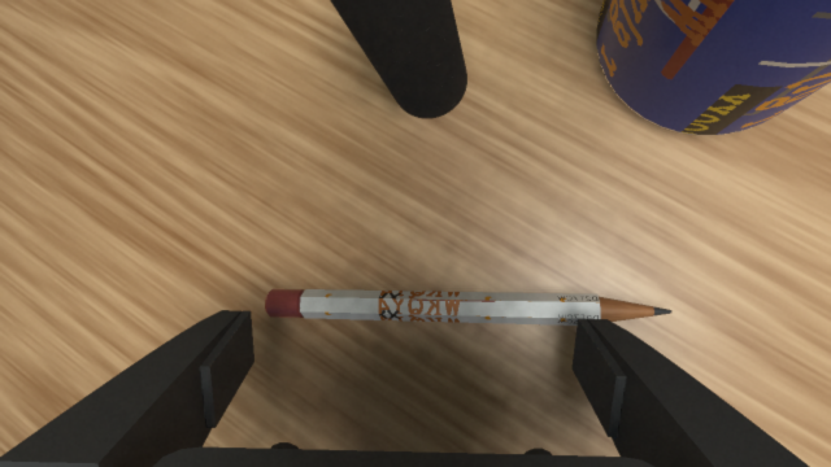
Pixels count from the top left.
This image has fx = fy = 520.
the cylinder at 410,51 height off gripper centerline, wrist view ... Up 7cm.
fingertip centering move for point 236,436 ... Left 6cm, down 5cm.
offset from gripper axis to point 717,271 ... Right 9cm, up 1cm.
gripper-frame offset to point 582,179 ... Right 5cm, up 4cm, forward 4cm.
